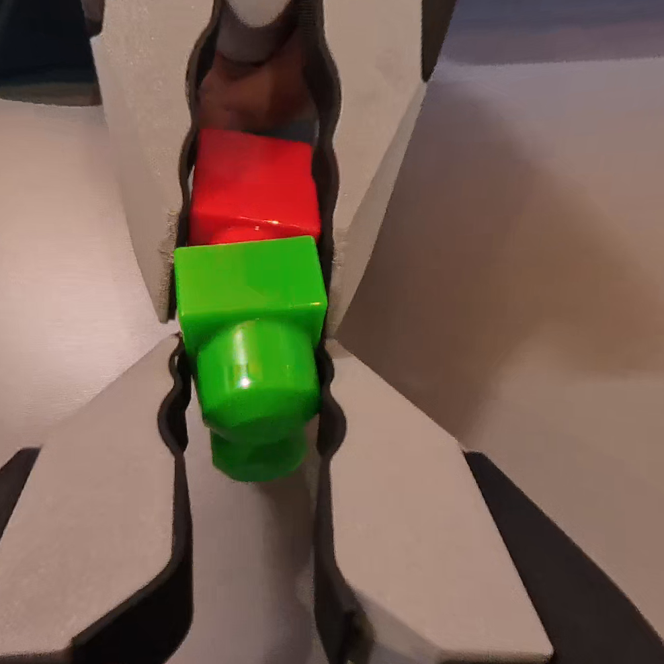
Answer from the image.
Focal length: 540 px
How far is the green block at (x=249, y=291) from where the picture was taken? Answer in cm. A rough figure will do.
11
Depth reading at the red block at (x=252, y=187)? Answer in cm. A rough figure will do.
13
Depth estimate for pixel (x=461, y=572), please. Answer in cm. A rough figure will do.
7
